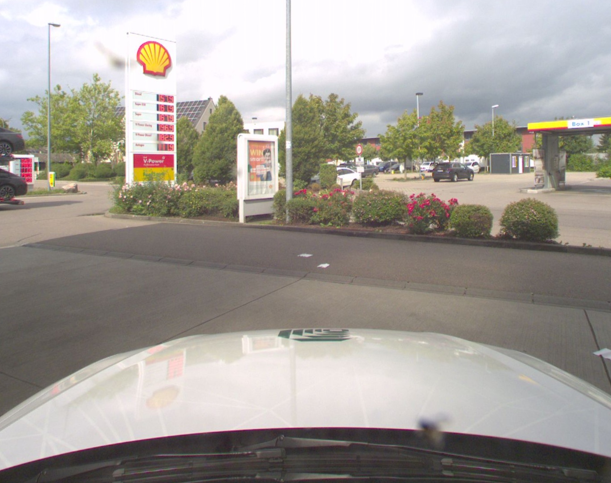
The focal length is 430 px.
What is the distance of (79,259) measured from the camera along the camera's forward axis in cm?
821

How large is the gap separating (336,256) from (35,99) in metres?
75.6

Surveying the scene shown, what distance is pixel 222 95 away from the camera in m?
33.0

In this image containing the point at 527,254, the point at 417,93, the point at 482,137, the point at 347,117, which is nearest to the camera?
the point at 527,254

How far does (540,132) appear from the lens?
73.9ft

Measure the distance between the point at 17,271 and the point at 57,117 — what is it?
2808 inches

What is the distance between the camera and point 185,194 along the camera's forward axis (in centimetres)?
1384

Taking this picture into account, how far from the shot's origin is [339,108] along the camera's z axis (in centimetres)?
3181

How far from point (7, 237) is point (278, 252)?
7737mm

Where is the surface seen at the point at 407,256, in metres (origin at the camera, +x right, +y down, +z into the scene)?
(1.77, 0.23, 7.61)

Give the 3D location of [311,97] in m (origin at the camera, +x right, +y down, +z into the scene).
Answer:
(0.44, -10.58, 30.95)

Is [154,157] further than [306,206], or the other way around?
[154,157]

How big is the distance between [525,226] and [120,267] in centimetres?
740

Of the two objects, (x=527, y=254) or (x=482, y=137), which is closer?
(x=527, y=254)

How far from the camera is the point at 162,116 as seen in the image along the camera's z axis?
57.1 feet

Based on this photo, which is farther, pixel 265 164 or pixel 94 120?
pixel 94 120

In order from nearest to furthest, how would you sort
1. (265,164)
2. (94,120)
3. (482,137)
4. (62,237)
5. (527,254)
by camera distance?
(527,254), (62,237), (265,164), (482,137), (94,120)

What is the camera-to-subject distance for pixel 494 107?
5070 centimetres

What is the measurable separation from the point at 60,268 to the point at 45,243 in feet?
10.9

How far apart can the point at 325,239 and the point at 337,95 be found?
25012 millimetres

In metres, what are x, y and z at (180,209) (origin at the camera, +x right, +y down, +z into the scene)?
(-4.24, -1.12, 14.73)

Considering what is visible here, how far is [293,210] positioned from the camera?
11697 millimetres

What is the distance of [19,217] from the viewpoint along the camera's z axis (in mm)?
16271
